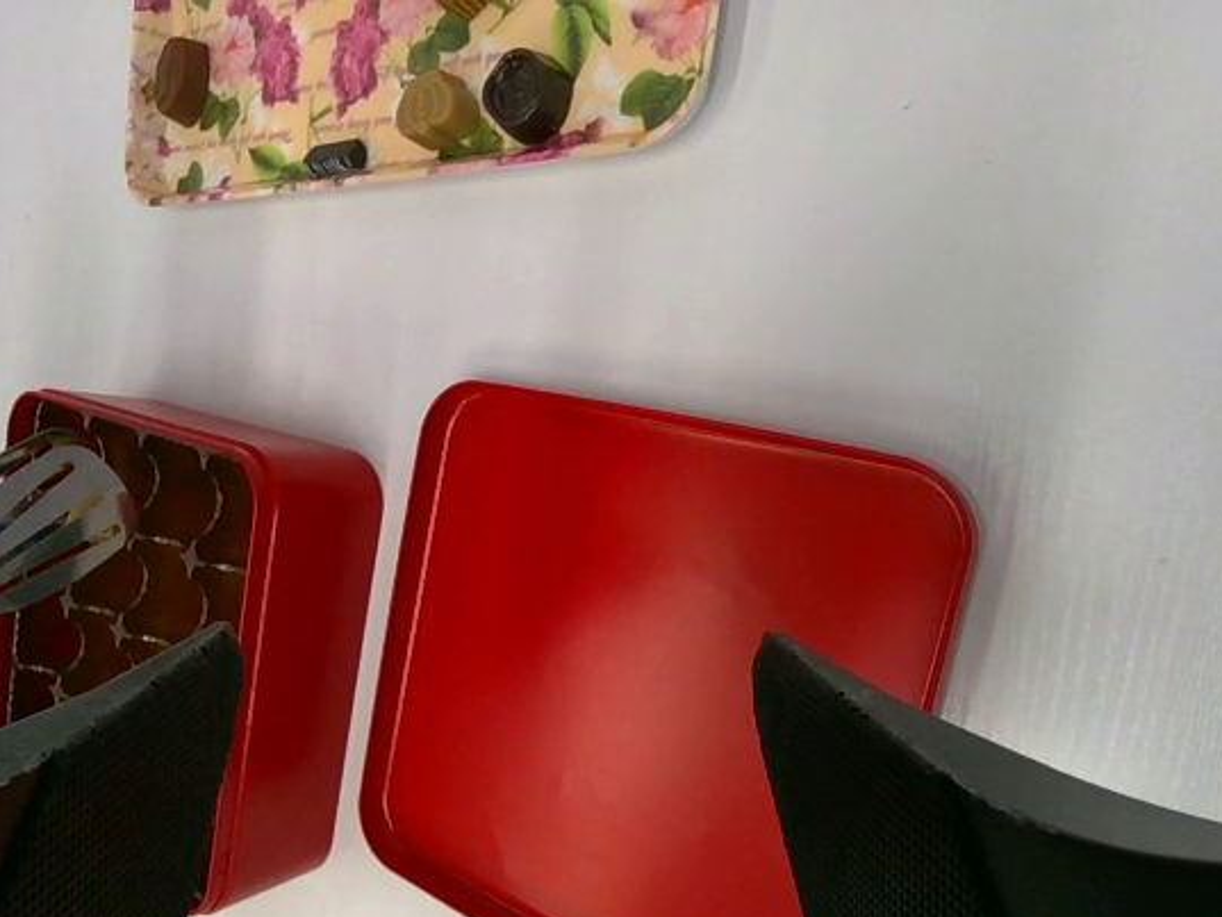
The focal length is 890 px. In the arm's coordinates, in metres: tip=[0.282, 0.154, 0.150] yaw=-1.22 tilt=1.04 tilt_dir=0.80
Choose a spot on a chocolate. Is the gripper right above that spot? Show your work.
Chocolate: at (531, 89)
Spot straight below the gripper: (777, 613)
Gap right in the picture ≈ -0.072 m
Gap up in the picture ≈ 0.167 m
Picture right, in the arm's axes = (cos(yaw), sin(yaw)) = (cos(-1.22), sin(-1.22)) = (0.344, -0.939)
Picture up, in the arm's axes = (-sin(yaw), cos(yaw)) = (0.939, 0.344)
Move = gap right × picture right + gap up × picture up = -0.072 × (0.344, -0.939) + 0.167 × (0.939, 0.344) = (0.132, 0.125) m
New position = tip + move = (0.282, 0.154) + (0.132, 0.125) = (0.414, 0.279) m
Length of the move = √(0.132² + 0.125²) = 0.182 m
Lined up (within 0.02 m)? 0.182 ≥ 0.02, so no
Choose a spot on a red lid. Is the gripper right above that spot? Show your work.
Red lid: at (606, 556)
Spot straight below the gripper: (777, 613)
Gap right in the picture ≈ -0.057 m
Gap up in the picture ≈ 0.017 m
Picture right, in the arm's axes = (cos(yaw), sin(yaw)) = (cos(-1.22), sin(-1.22)) = (0.344, -0.939)
Picture up, in the arm's axes = (-sin(yaw), cos(yaw)) = (0.939, 0.344)
Move = gap right × picture right + gap up × picture up = -0.057 × (0.344, -0.939) + 0.017 × (0.939, 0.344) = (-0.004, 0.059) m
New position = tip + move = (0.282, 0.154) + (-0.004, 0.059) = (0.278, 0.213) m
Length of the move = √((-0.004)² + 0.059²) = 0.059 m
Lined up (within 0.02 m)? 0.059 ≥ 0.02, so no
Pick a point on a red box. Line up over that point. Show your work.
Red box: at (258, 517)
Spot straight below the gripper: (777, 613)
Gap right in the picture ≈ -0.161 m
Gap up in the picture ≈ 0.029 m
Picture right, in the arm's axes = (cos(yaw), sin(yaw)) = (cos(-1.22), sin(-1.22)) = (0.344, -0.939)
Picture up, in the arm's axes = (-sin(yaw), cos(yaw)) = (0.939, 0.344)
Move = gap right × picture right + gap up × picture up = -0.161 × (0.344, -0.939) + 0.029 × (0.939, 0.344) = (-0.028, 0.161) m
New position = tip + move = (0.282, 0.154) + (-0.028, 0.161) = (0.254, 0.315) m
Length of the move = √((-0.028)² + 0.161²) = 0.163 m
Already lined up (within 0.02 m)? 0.163 ≥ 0.02, so no
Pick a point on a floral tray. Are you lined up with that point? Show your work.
Floral tray: at (308, 73)
Spot straight below the gripper: (777, 613)
Gap right in the picture ≈ -0.188 m
Gap up in the picture ≈ 0.213 m
Picture right, in the arm's axes = (cos(yaw), sin(yaw)) = (cos(-1.22), sin(-1.22)) = (0.344, -0.939)
Picture up, in the arm's axes = (-sin(yaw), cos(yaw)) = (0.939, 0.344)
Move = gap right × picture right + gap up × picture up = -0.188 × (0.344, -0.939) + 0.213 × (0.939, 0.344) = (0.135, 0.250) m
New position = tip + move = (0.282, 0.154) + (0.135, 0.250) = (0.417, 0.404) m
Length of the move = √(0.135² + 0.250²) = 0.284 m
Lined up (within 0.02 m)? 0.284 ≥ 0.02, so no
